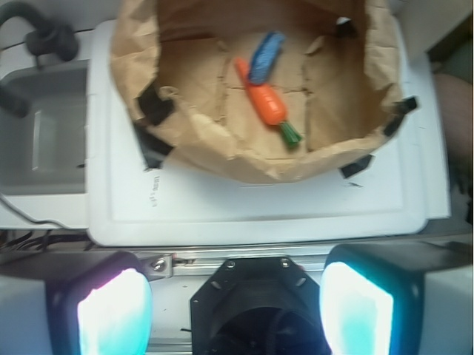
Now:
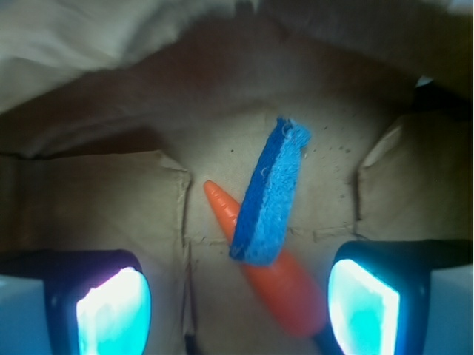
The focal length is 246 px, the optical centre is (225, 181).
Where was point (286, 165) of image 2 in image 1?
[272, 44]
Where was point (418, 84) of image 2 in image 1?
[337, 22]
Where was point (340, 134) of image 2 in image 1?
[300, 46]
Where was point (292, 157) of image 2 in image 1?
[275, 42]
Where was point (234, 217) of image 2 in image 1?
[247, 70]
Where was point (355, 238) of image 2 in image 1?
[303, 92]
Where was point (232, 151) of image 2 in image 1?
[248, 48]
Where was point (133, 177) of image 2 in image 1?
[201, 54]
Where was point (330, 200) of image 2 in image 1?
[293, 74]
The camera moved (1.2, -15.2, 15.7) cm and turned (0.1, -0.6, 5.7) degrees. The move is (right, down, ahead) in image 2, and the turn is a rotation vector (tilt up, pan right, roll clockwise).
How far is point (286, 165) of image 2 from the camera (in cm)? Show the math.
Same point in image 1: (272, 44)
Lens distortion: small
With the camera's turn undone = (272, 44) rotated by (-0.1, 0.6, -5.7) degrees = (261, 40)
Parallax in y = 40 − 165 = -125 px
Pixels from centre = 40 − 181 = -141 px
Depth = (focal length × move down − pixels from centre × move ahead) ÷ parallax = (246 × (-15.2) − (-141) × 15.7) ÷ (-125) = (-3739.2 − (-2213.7)) ÷ (-125) = -1525.5 ÷ (-125) = 12.2 cm
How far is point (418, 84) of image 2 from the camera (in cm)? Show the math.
Same point in image 1: (337, 22)
Lens distortion: too large to triangulate
Estimated depth ≈ 13.1 cm
